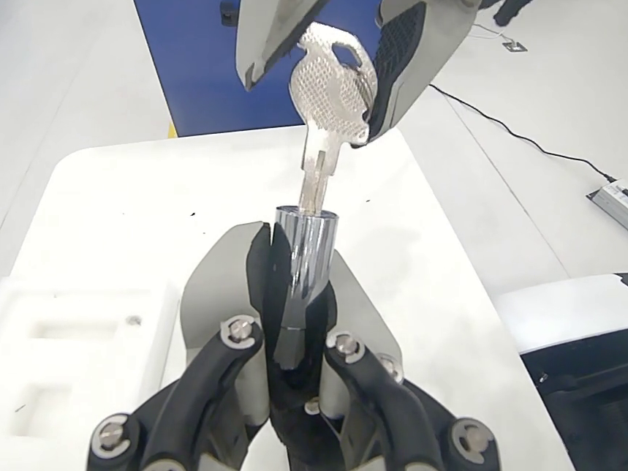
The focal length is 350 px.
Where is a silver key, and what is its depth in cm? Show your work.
Pixel: (332, 96)
Endpoints: (309, 214), (343, 30)
Span in the image = sqrt((343 - 309)^2 + (214 - 30)^2) = 187 px
Actual span: about 5.1 cm
Depth = focal length * actual span / span in the image = 350 * 5.1 / 187 = 9.5 cm
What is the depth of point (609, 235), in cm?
123.7
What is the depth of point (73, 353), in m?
0.351
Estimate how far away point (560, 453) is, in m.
0.311
